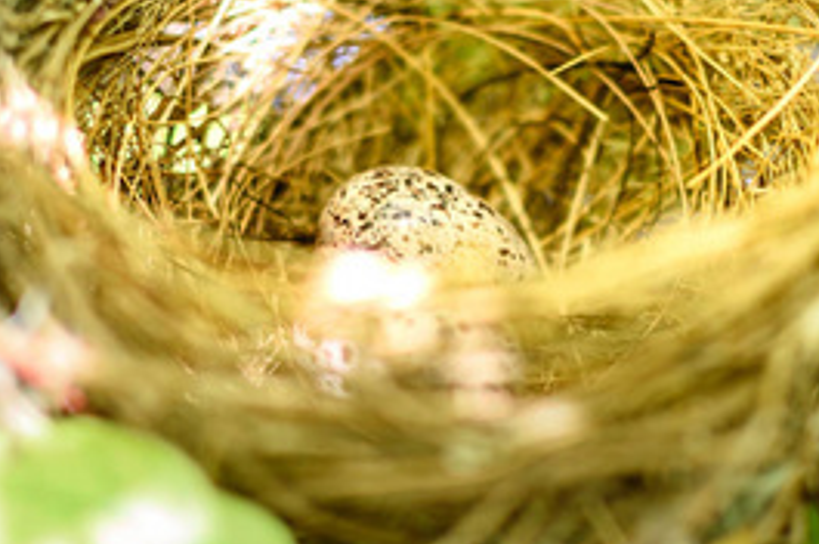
The distance between the lens and the speckled egg at 424,224 is 138 millimetres.
